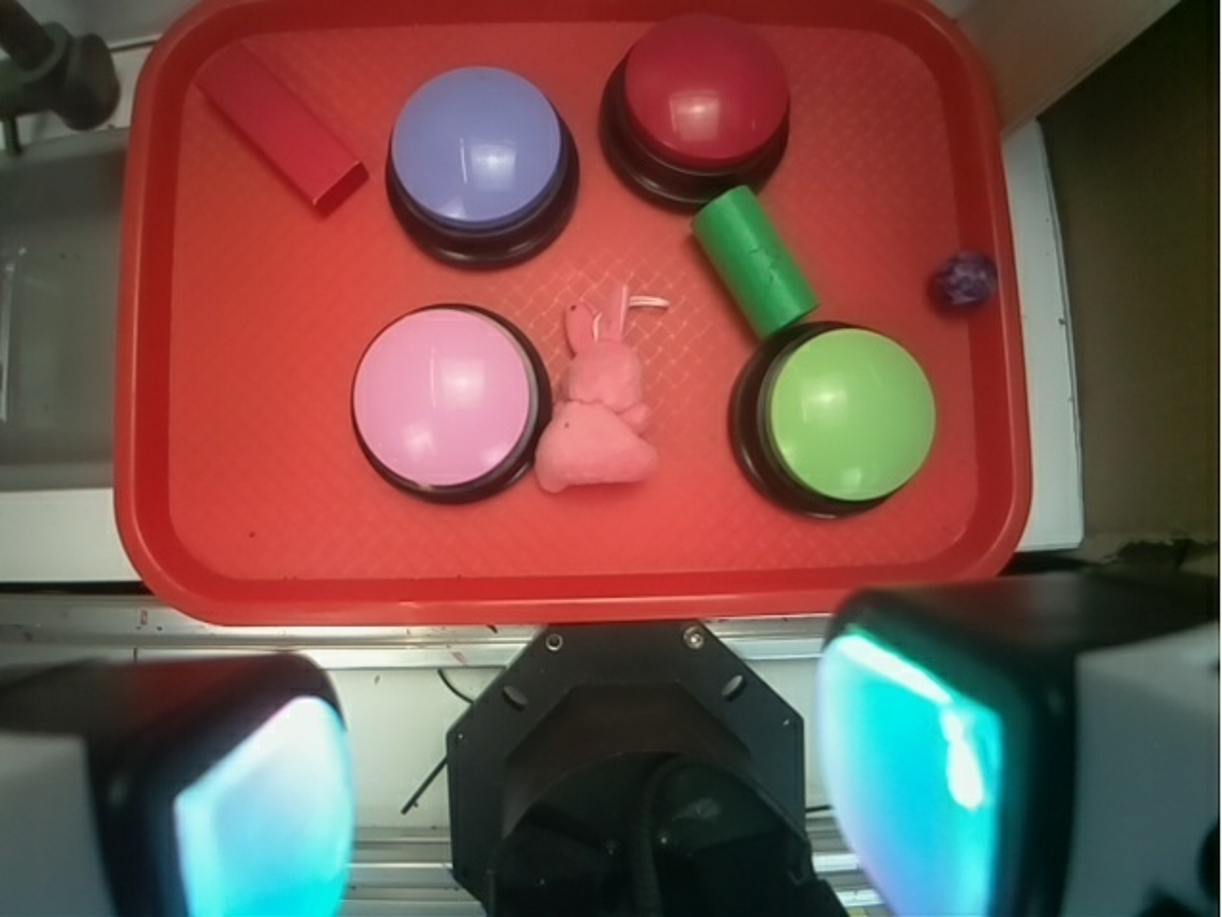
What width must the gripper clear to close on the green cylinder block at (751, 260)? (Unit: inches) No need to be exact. approx. 1 inch
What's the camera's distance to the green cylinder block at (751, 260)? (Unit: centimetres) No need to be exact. approx. 26 centimetres
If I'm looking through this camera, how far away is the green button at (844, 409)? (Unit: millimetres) approx. 251 millimetres
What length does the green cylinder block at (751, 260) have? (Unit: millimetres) approx. 61 millimetres
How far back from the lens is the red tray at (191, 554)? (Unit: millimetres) approx. 271 millimetres
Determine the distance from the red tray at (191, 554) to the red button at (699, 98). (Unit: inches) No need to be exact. approx. 11 inches
